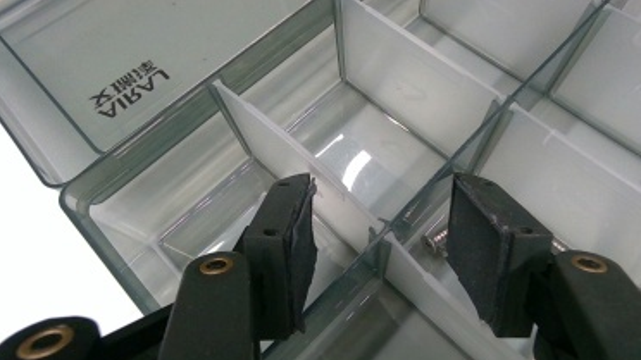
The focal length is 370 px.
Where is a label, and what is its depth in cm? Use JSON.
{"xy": [118, 97], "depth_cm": 15.4}
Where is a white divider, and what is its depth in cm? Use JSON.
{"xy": [278, 150], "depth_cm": 10.9}
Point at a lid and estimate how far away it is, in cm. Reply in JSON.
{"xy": [100, 61], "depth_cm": 16.2}
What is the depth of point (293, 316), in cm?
7.4
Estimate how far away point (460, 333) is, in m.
0.101
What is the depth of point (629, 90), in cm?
12.1
